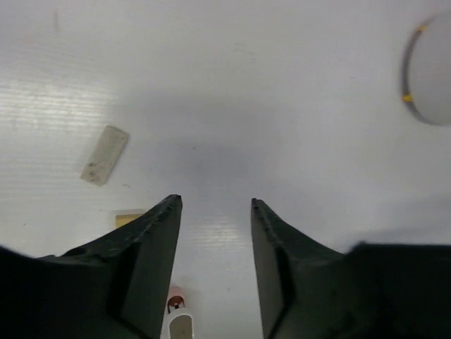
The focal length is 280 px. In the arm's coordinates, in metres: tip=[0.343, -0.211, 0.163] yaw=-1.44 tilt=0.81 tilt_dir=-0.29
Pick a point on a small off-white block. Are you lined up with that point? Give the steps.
Small off-white block: pixel (113, 139)
Going straight down, the gripper lands at: (164, 167)
Gap right in the image ≈ -0.047 m
Gap up in the image ≈ 0.028 m
Image right, in the arm's axes = (cos(yaw), sin(yaw)) = (cos(-1.44), sin(-1.44)) = (0.130, -0.991)
Image up, in the arm's axes = (-sin(yaw), cos(yaw)) = (0.991, 0.130)
Move = gap right · image right + gap up · image up = -0.047 · (0.130, -0.991) + 0.028 · (0.991, 0.130) = (0.022, 0.050) m
Goal = tip + move = (0.343, -0.211) + (0.022, 0.050) = (0.365, -0.161) m
Distance to move = √(0.022² + 0.050²) = 0.055 m
Lined up (within 0.02 m)? 0.055 ≥ 0.02, so no
